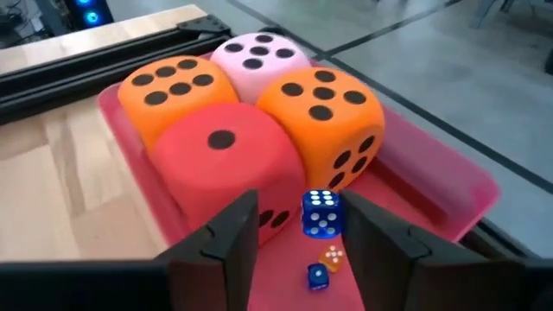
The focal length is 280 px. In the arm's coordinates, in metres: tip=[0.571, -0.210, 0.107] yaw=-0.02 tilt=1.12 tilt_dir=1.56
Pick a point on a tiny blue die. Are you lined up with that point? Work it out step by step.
Tiny blue die: at (322, 214)
Going straight down, the gripper lands at: (302, 201)
Gap right in the picture ≈ 0.007 m
Gap up in the picture ≈ -0.005 m
Picture right, in the arm's axes = (cos(yaw), sin(yaw)) = (cos(-0.02), sin(-0.02)) = (1.000, -0.020)
Picture up, in the arm's axes = (-sin(yaw), cos(yaw)) = (0.020, 1.000)
Move = gap right × picture right + gap up × picture up = 0.007 × (1.000, -0.020) + (-0.005) × (0.020, 1.000) = (0.007, -0.005) m
New position = tip + move = (0.571, -0.210) + (0.007, -0.005) = (0.578, -0.215) m
Length of the move = √(0.007² + (-0.005)²) = 0.009 m
Lined up (within 0.02 m)? 0.009 < 0.02, so yes
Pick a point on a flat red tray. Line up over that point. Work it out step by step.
Flat red tray: at (432, 187)
Going straight down, the gripper lands at: (302, 201)
Gap right in the picture ≈ 0.112 m
Gap up in the picture ≈ 0.072 m
Picture right, in the arm's axes = (cos(yaw), sin(yaw)) = (cos(-0.02), sin(-0.02)) = (1.000, -0.020)
Picture up, in the arm's axes = (-sin(yaw), cos(yaw)) = (0.020, 1.000)
Move = gap right × picture right + gap up × picture up = 0.112 × (1.000, -0.020) + 0.072 × (0.020, 1.000) = (0.113, 0.070) m
New position = tip + move = (0.571, -0.210) + (0.113, 0.070) = (0.684, -0.140) m
Length of the move = √(0.113² + 0.070²) = 0.133 m
Lined up before moving (within 0.02 m)? 0.133 ≥ 0.02, so no
